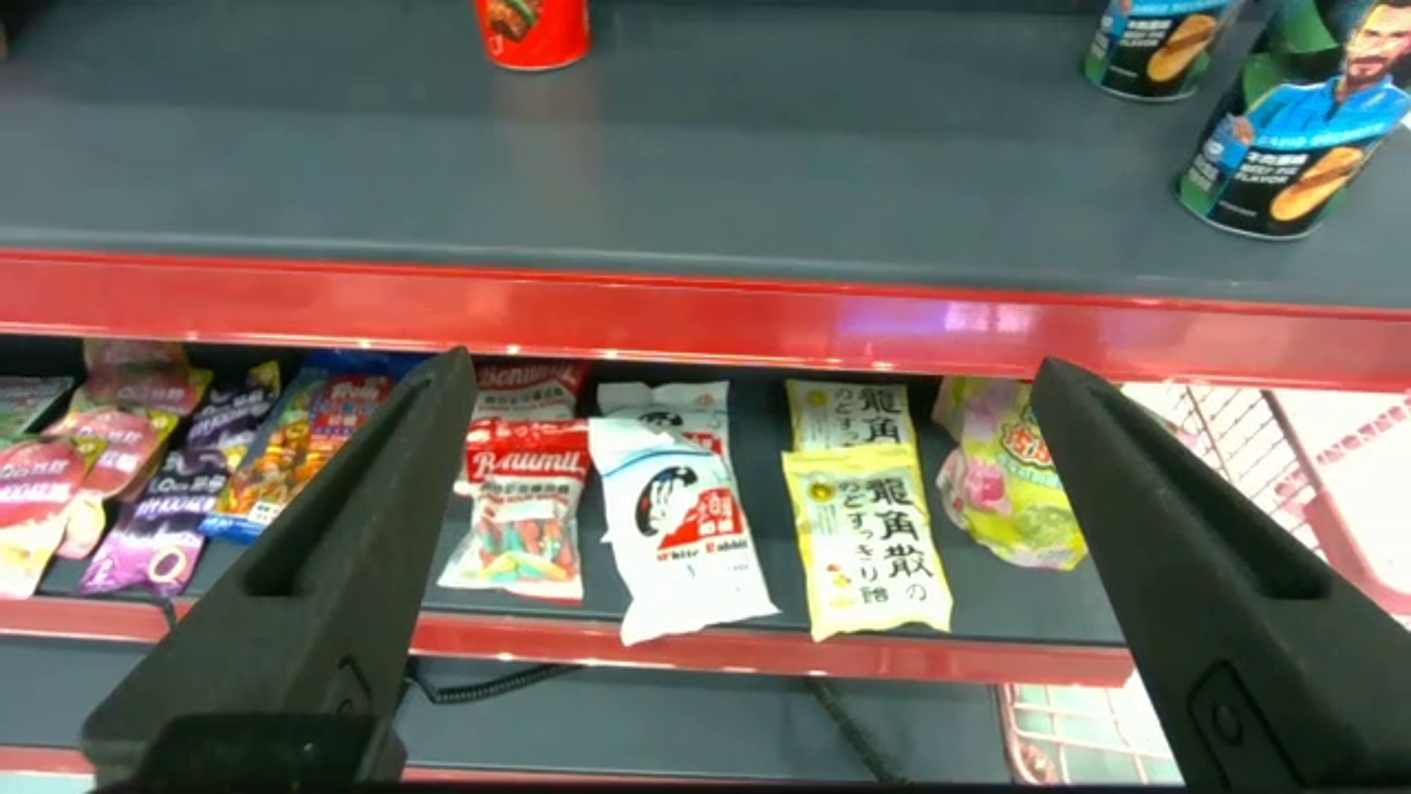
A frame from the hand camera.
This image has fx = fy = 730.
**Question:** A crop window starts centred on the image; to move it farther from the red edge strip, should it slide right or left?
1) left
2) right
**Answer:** 2

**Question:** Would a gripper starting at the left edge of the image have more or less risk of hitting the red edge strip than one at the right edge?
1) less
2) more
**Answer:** 2

